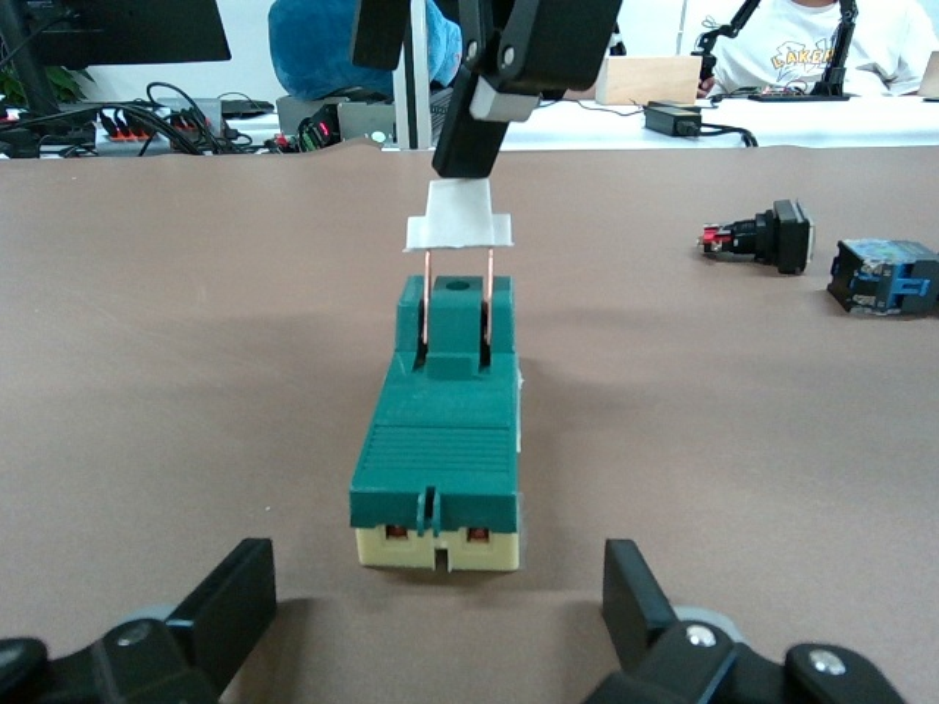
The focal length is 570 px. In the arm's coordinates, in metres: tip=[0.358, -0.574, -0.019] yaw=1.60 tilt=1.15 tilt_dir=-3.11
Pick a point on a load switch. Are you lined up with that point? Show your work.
Load switch: pixel (436, 440)
Spot straight below the gripper: (438, 573)
Offset right in the image ≈ 0.001 m
Offset up in the image ≈ 0.015 m
Image right, in the arm's axes = (cos(yaw), sin(yaw)) = (cos(1.60), sin(1.60)) = (-0.029, 1.000)
Image up, in the arm's axes = (-sin(yaw), cos(yaw)) = (-1.000, -0.029)
Move = offset right · image right + offset up · image up = 0.001 · (-0.029, 1.000) + 0.015 · (-1.000, -0.029) = (-0.015, 0.001) m
Target = tip + move = (0.358, -0.574) + (-0.015, 0.001) = (0.343, -0.573) m
Distance to move = √((-0.015)² + 0.001²) = 0.015 m
Lined up (within 0.02 m)? 0.015 < 0.02, so yes
